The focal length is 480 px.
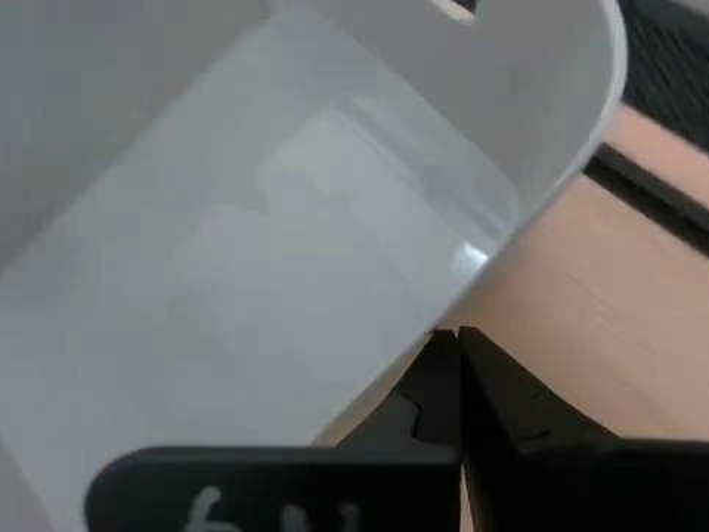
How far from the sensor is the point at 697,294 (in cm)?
15.2

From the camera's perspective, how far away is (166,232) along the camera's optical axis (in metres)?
0.216

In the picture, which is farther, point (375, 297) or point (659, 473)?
point (375, 297)

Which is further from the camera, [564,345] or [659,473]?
[564,345]

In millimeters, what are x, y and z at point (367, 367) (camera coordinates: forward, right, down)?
(183, 5, 39)

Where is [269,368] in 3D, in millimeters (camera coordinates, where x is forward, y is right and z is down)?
(191, -33, 40)

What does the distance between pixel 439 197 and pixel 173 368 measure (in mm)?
128

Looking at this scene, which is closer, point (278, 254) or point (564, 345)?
point (564, 345)

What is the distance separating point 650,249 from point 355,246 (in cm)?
11.1

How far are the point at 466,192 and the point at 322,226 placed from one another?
60 millimetres

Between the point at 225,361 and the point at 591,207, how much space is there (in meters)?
0.155

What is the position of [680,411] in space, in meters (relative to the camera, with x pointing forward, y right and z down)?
(0.146, 0.108, 0.048)

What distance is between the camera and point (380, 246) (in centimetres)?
19.2

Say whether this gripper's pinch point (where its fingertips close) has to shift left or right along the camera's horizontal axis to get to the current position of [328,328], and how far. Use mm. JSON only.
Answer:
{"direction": "left", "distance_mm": 31}

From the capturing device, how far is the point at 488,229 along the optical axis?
0.602 feet

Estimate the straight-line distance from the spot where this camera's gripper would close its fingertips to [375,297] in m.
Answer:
0.081

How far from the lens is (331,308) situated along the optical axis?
0.625 feet

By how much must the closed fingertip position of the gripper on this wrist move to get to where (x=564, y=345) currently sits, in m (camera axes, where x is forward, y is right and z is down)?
(0.055, 0.054, 0.009)

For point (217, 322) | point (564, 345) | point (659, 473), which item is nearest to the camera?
point (659, 473)

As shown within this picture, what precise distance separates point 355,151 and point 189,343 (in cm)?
10.5

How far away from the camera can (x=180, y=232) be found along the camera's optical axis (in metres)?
0.214

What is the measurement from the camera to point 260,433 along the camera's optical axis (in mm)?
185

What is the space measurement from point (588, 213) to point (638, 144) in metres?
0.034

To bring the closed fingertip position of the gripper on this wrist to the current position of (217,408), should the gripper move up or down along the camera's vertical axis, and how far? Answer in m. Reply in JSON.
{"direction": "down", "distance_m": 0.037}

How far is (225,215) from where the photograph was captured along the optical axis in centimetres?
21.1

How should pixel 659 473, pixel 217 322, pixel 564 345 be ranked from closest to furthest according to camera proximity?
pixel 659 473 < pixel 564 345 < pixel 217 322

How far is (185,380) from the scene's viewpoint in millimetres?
198
